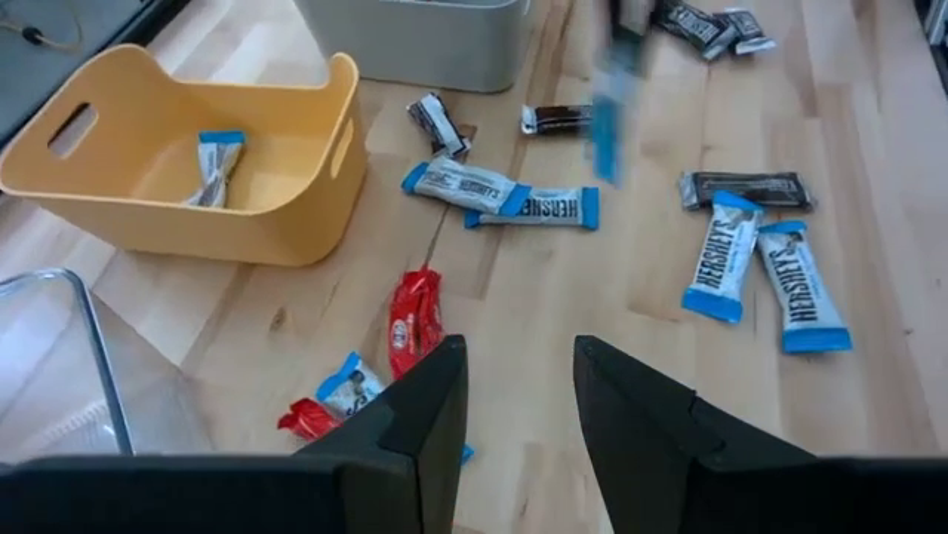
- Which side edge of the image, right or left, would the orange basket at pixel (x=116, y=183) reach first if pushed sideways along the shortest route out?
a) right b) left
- b
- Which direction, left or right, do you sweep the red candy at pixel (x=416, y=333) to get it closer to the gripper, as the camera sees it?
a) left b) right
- b
